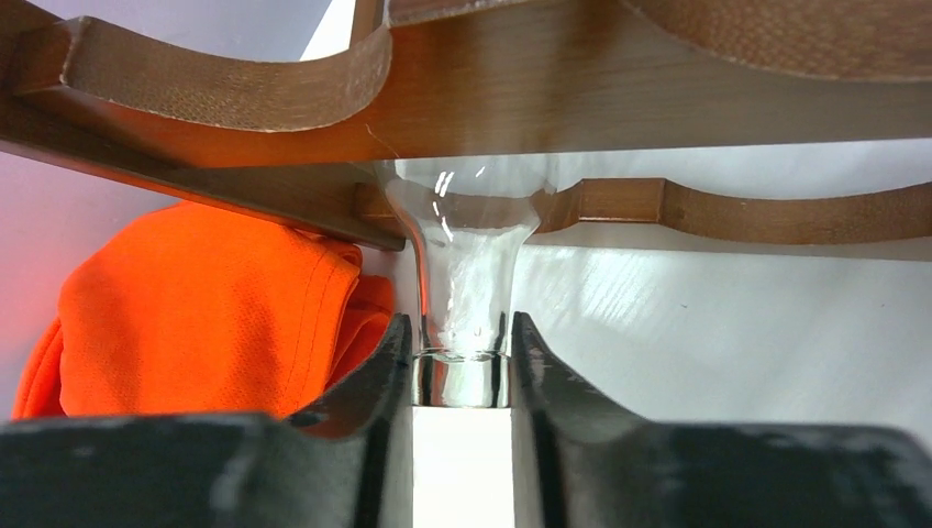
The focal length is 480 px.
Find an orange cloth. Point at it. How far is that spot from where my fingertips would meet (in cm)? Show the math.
Where the fingertips would meet: at (467, 325), depth ≈ 14.9 cm
Orange cloth: at (224, 314), depth ≈ 17.8 cm
Forward = object depth − fingertip depth = 17.8 − 14.9 = 2.9 cm
Right of the fingertips ≈ -9.2 cm
Down from the fingertips ≈ 0.0 cm
Straight-line distance = √(forward² + right² + down²) = √(2.9² + (-9.2)² + 0.0²) = 9.6 cm
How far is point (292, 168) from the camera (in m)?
0.17
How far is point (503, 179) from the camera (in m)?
0.12
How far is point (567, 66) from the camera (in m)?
0.06
